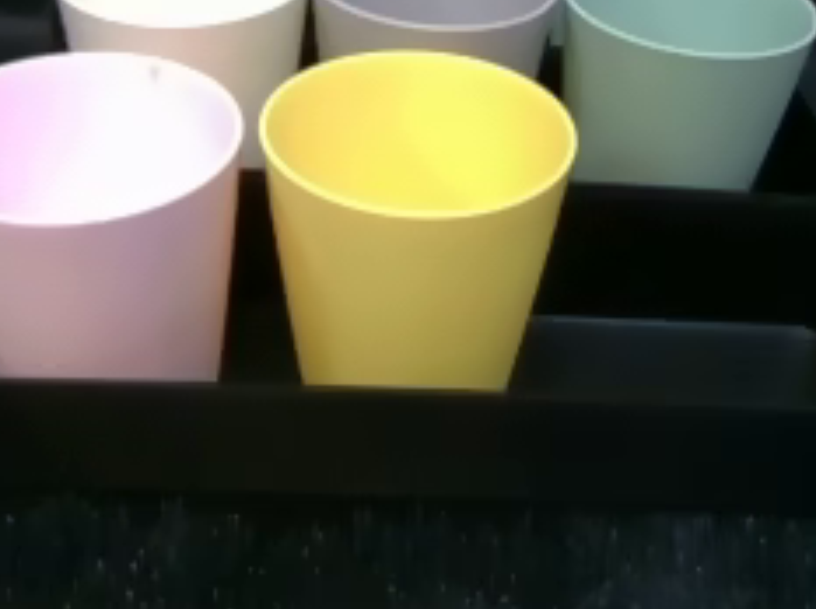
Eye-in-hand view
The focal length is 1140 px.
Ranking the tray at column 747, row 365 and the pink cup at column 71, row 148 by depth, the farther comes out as the tray.
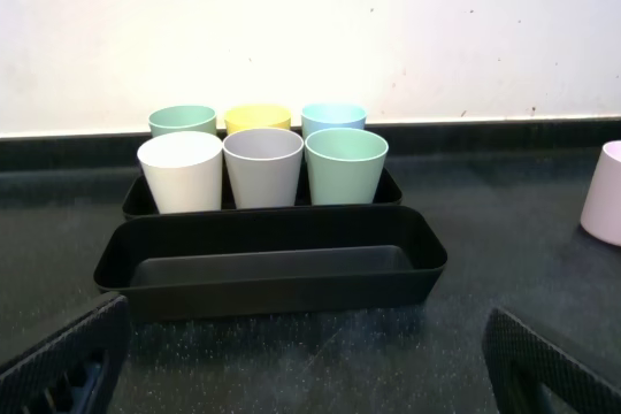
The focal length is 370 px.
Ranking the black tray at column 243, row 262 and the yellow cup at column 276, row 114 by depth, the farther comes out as the yellow cup.
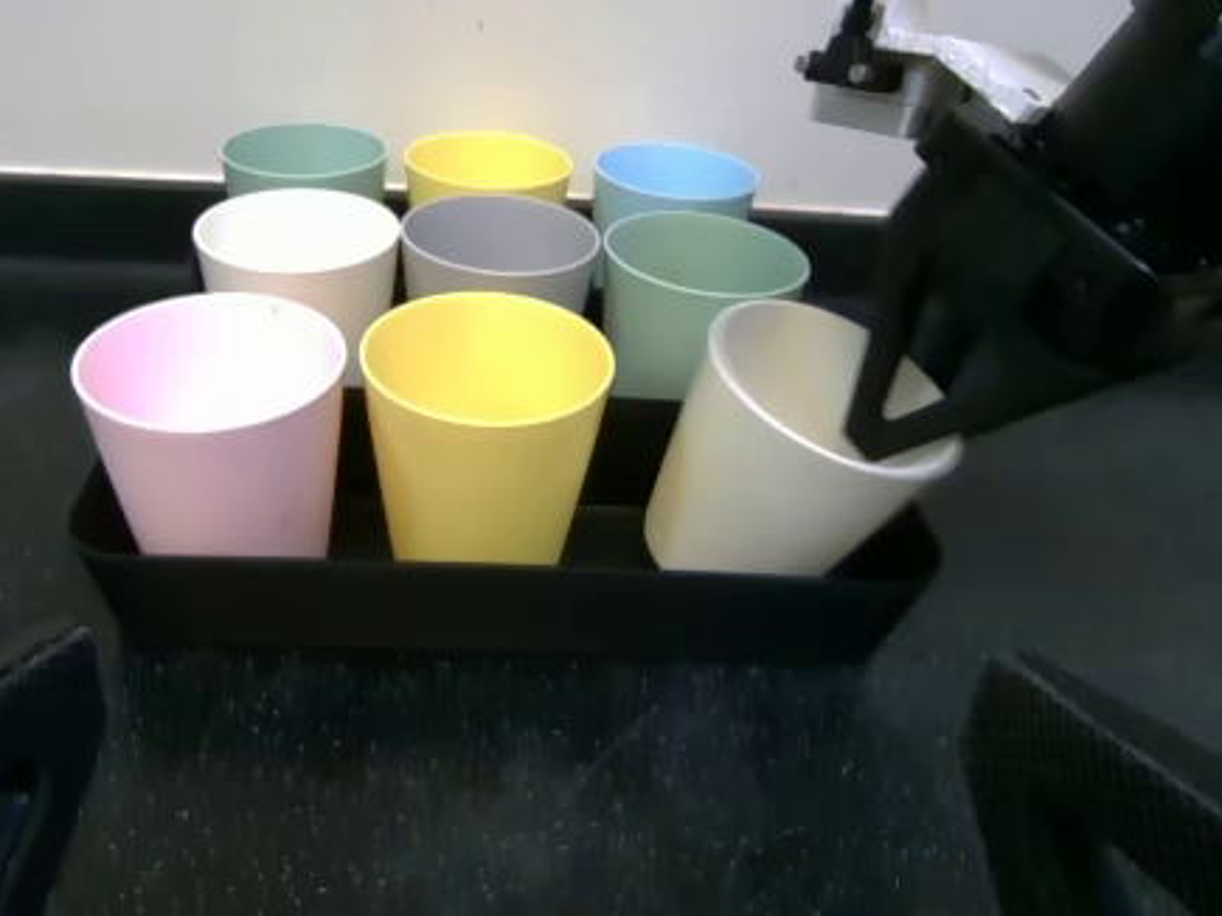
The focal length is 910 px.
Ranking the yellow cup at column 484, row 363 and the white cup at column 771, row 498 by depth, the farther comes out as the yellow cup.
